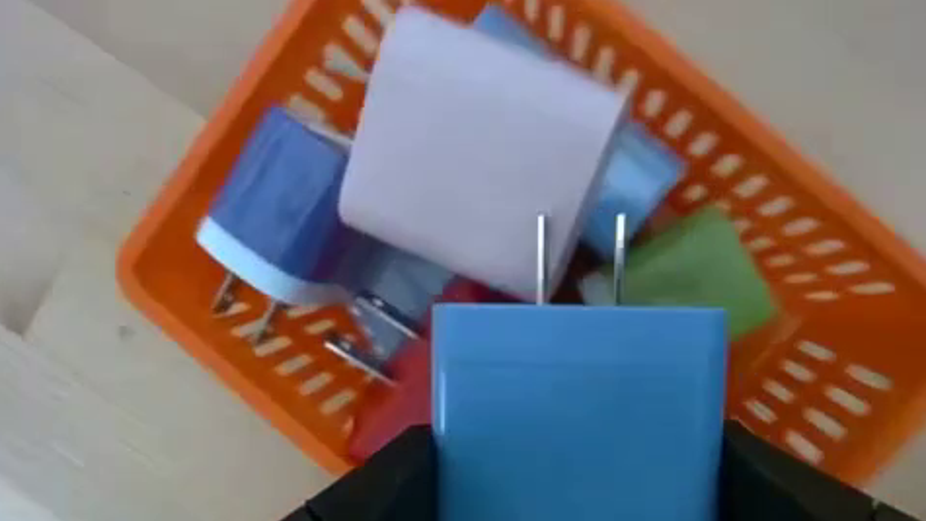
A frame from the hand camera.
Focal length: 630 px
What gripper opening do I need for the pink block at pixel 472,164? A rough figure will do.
approx. 42 mm
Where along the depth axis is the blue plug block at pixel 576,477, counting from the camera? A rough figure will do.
approx. 93 mm
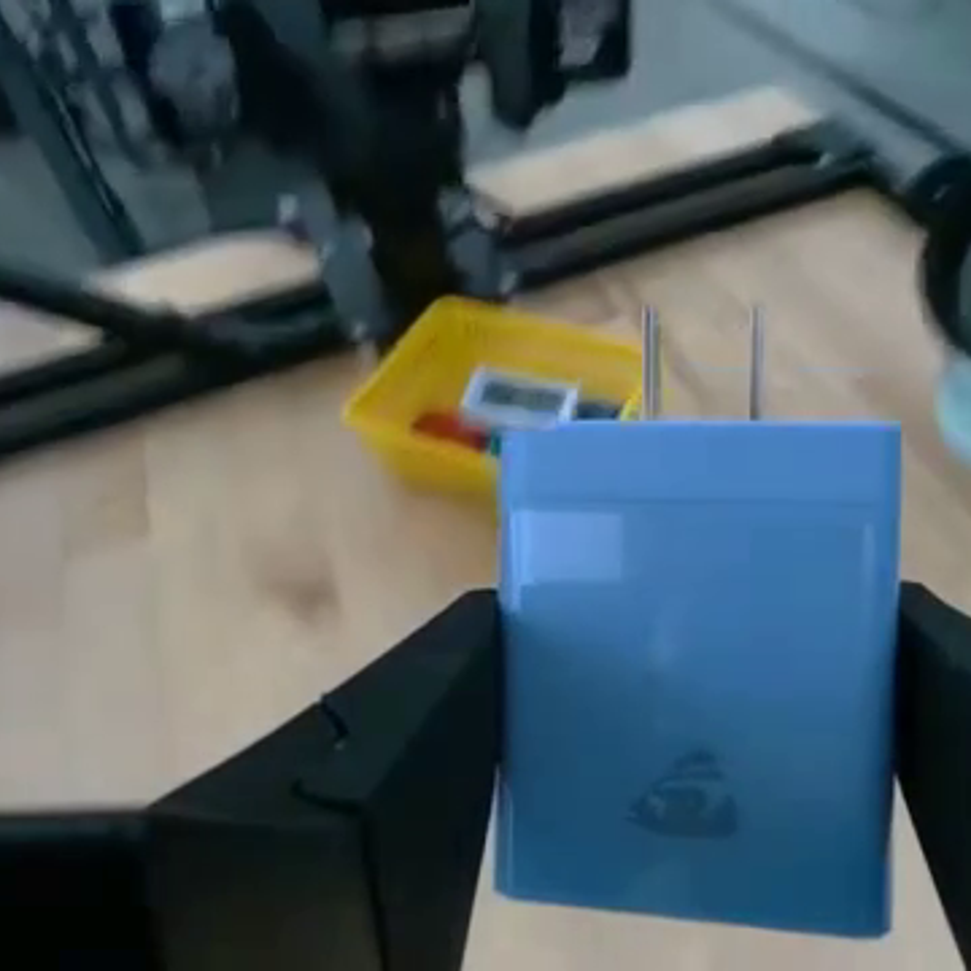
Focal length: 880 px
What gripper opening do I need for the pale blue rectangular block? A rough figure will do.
approx. 41 mm
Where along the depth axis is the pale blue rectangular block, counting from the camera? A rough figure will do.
approx. 91 mm
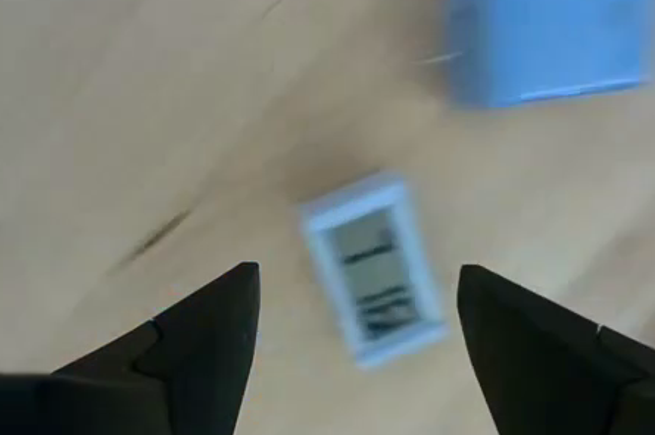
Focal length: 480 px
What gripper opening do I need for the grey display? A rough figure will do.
approx. 21 mm
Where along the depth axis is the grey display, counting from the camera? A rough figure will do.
approx. 159 mm
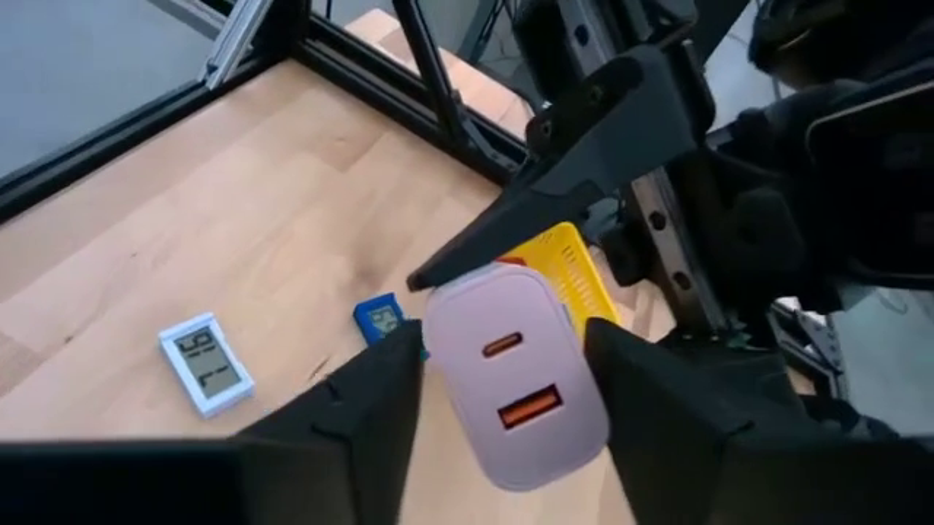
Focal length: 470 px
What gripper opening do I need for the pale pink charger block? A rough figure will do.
approx. 28 mm
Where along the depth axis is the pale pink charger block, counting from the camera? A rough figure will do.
approx. 95 mm
